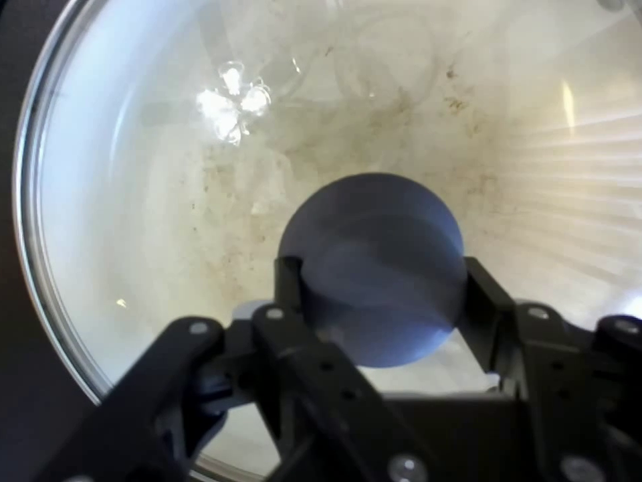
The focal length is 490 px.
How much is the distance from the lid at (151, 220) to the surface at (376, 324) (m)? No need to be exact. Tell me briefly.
0.15m or so.

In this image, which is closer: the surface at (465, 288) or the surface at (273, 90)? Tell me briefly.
The surface at (465, 288), I think.

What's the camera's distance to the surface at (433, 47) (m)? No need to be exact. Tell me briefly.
I'd say 0.25m.

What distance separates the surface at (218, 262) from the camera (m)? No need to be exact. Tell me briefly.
About 0.26m.

